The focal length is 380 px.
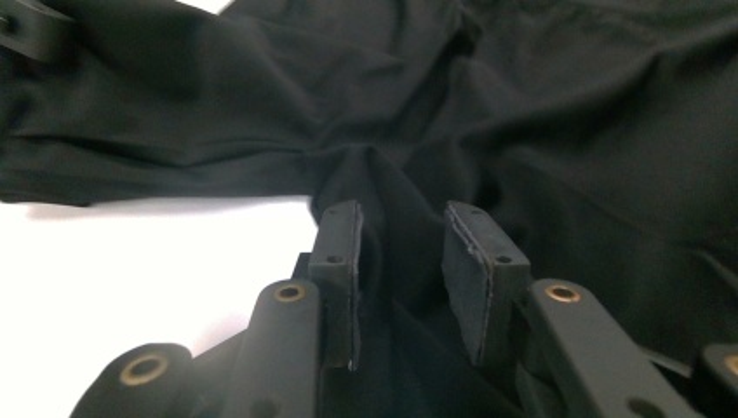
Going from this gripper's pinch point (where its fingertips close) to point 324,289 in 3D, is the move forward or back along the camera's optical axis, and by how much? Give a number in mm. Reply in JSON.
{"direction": "back", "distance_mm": 38}

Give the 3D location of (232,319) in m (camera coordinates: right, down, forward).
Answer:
(-0.050, 0.041, 0.139)

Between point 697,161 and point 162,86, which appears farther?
point 162,86

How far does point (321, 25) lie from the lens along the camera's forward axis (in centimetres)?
23.6

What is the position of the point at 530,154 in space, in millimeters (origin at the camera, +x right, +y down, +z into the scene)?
(68, -23, 159)

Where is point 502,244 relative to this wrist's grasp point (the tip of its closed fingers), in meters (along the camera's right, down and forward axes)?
(0.020, 0.001, -0.032)

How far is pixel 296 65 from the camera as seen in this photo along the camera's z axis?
7.57 inches

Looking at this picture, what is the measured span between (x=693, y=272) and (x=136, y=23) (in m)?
0.229

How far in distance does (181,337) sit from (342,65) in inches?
5.68

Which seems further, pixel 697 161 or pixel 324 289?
pixel 697 161

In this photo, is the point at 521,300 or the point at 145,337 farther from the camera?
the point at 145,337

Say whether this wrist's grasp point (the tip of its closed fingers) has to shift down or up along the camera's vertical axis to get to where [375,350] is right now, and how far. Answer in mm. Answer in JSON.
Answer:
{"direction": "down", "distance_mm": 33}

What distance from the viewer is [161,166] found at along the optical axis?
0.576ft

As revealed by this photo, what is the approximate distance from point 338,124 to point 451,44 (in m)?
0.083

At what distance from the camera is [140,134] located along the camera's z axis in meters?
0.177

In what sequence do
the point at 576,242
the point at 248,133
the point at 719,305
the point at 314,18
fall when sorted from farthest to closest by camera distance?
the point at 314,18 > the point at 248,133 > the point at 576,242 > the point at 719,305

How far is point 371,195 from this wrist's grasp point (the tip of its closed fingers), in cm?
4.5

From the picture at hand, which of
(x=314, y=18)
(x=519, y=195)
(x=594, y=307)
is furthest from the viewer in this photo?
(x=314, y=18)

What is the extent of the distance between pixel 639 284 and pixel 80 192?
0.731 feet

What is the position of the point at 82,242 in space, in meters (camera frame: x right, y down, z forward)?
(-0.128, 0.015, 0.169)

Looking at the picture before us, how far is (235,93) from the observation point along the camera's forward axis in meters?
0.178

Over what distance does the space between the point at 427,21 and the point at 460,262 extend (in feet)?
0.609

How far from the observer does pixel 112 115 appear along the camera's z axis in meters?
0.178

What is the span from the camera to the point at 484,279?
0.074 meters

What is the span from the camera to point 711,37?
184mm

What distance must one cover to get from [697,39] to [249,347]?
0.242m

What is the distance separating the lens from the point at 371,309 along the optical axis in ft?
0.381
